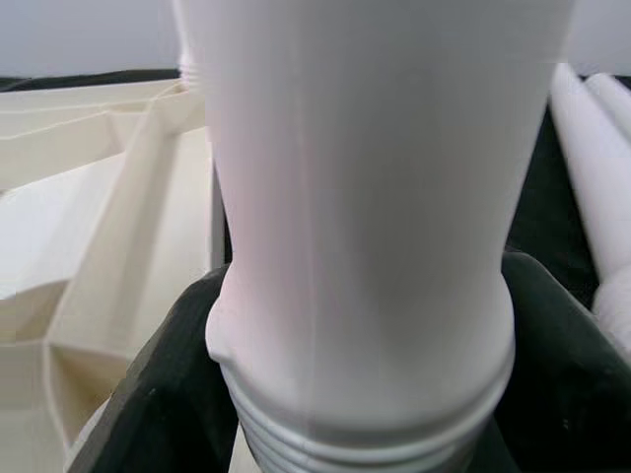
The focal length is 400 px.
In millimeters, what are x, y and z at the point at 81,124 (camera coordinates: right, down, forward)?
(-176, -80, 297)

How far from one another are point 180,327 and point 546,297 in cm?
5.8

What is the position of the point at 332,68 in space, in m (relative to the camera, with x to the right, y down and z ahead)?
(0.002, -0.018, 0.045)

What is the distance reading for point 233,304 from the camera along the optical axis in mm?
61

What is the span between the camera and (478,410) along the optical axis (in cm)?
5.8

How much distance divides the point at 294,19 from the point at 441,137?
22 mm

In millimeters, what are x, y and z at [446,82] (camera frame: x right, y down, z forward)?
(15, -17, 46)

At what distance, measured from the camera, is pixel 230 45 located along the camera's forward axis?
0.159 feet

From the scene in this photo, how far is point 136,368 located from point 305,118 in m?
0.04

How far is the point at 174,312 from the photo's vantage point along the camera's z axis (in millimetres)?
69

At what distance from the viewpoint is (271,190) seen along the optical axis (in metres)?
0.05

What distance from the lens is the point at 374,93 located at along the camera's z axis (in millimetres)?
46

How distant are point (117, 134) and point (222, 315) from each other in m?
0.30

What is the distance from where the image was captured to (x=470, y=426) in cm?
5.8

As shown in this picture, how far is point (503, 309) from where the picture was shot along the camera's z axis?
0.06m

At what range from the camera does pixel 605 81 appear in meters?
0.36

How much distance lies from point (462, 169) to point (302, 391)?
0.122ft

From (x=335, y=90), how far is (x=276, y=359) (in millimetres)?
37
